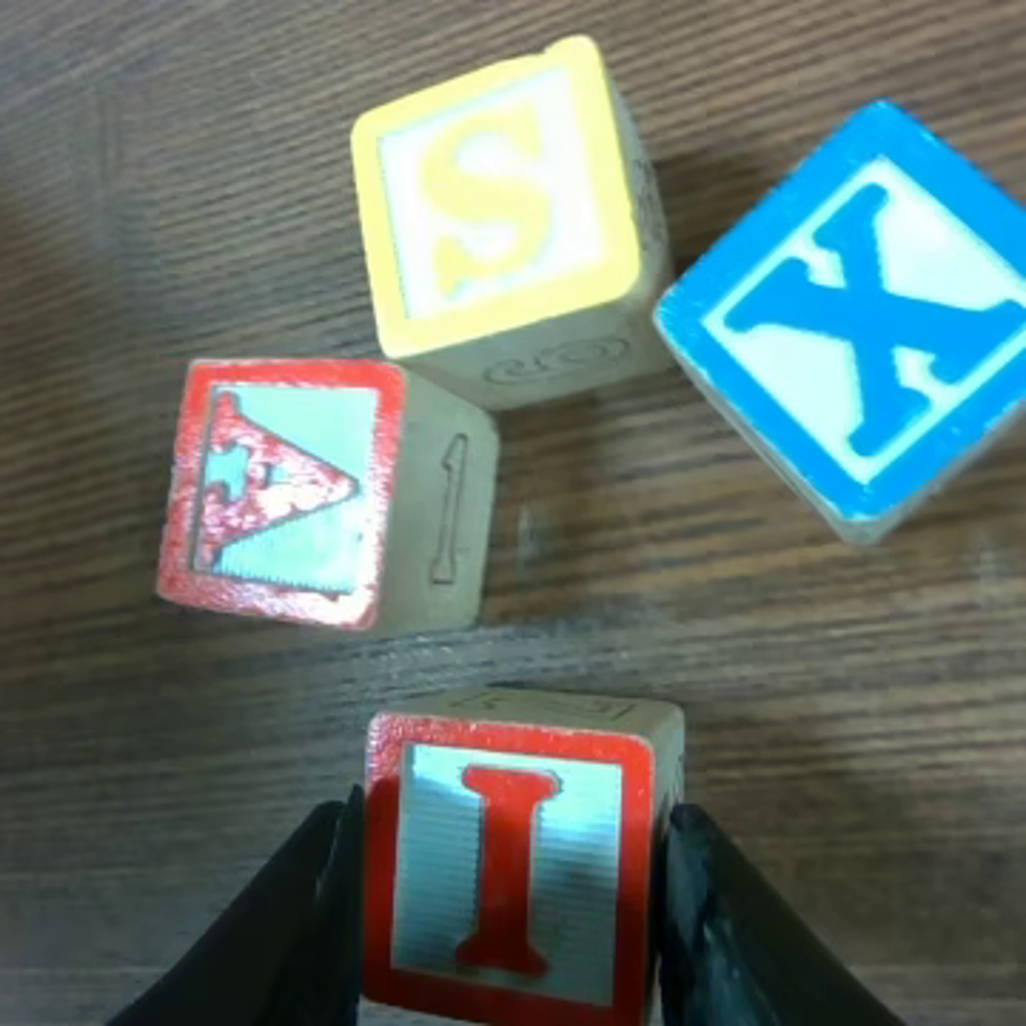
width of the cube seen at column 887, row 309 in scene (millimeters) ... 31
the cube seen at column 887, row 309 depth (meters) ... 0.08
